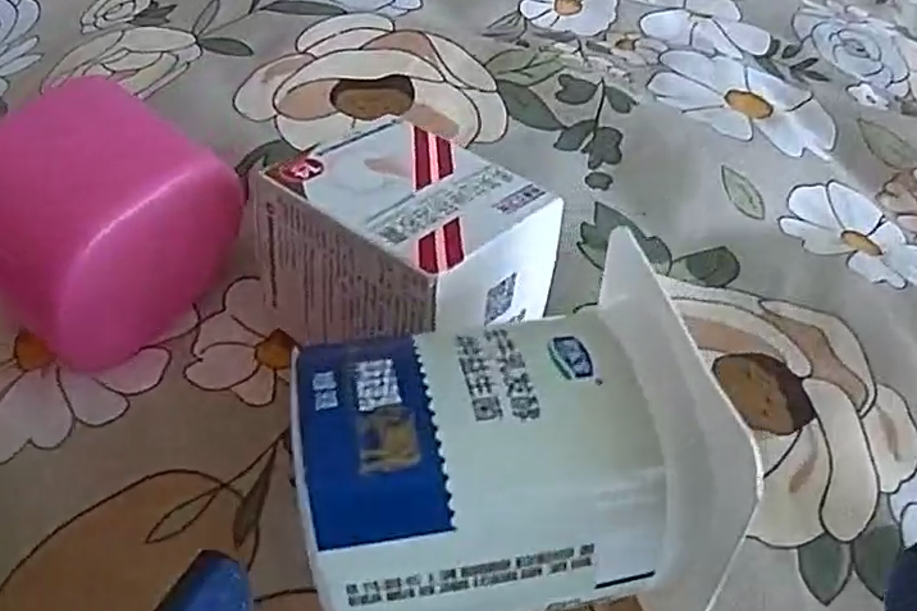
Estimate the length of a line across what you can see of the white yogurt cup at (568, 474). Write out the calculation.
Actual span ≈ 6.4 cm
Edge pixels: (311, 570), (736, 413)
Span in pixels = √((736 − 311)² + (570 − 413)²) = 453 px
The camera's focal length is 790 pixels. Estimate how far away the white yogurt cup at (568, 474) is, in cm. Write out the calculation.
Depth = focal length × actual span ÷ span in pixels = 790 × 6.4 ÷ 453 = 11.2 cm
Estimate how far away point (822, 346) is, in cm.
21.4
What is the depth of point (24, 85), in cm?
23.9
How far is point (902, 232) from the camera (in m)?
0.270
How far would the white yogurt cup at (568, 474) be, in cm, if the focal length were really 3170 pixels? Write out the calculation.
Depth = focal length × actual span ÷ span in pixels = 3170 × 6.4 ÷ 453 = 44.8 cm
